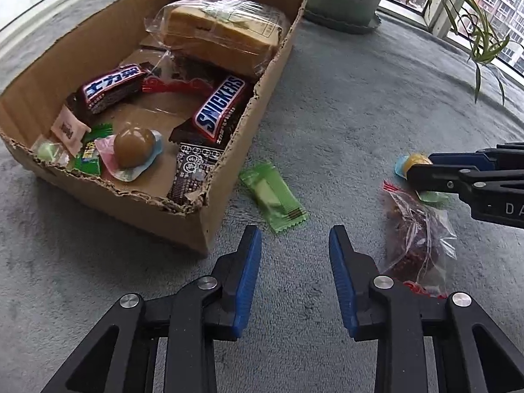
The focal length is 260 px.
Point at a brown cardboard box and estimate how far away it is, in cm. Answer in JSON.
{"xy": [232, 154], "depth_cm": 9.9}
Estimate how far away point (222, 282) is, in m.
0.077
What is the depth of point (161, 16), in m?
0.139
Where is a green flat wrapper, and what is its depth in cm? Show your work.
Location: (275, 199)
Opposite edges: (253, 165), (293, 227)
Apparent size = √((293 - 253)² + (227 - 165)²) = 74 px
Physical size ≈ 4.6 cm
Distance = focal length × physical size / apparent size = 260 × 4.6 / 74 = 16.2 cm
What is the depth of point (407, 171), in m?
0.183
